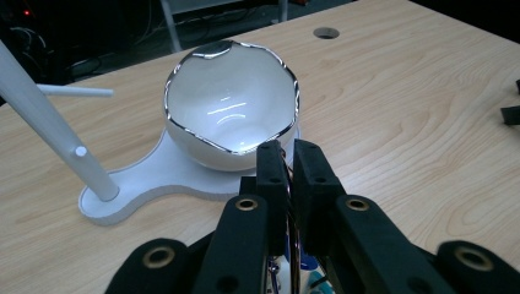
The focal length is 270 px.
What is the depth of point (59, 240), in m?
0.256
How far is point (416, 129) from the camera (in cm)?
33.7
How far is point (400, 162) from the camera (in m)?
0.305
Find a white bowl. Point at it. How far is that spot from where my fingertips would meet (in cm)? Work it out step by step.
Where the fingertips would meet: at (282, 164), depth: about 11.4 cm
White bowl: at (232, 92), depth: about 32.5 cm
Ahead = object depth - fingertip depth = 32.5 - 11.4 = 21.1 cm
Right of the fingertips: about -4.3 cm
Down from the fingertips: about -7.4 cm
Distance = sqrt(ahead^2 + right^2 + down^2) = sqrt(21.1^2 + (-4.3)^2 + (-7.4)^2) = 22.8 cm
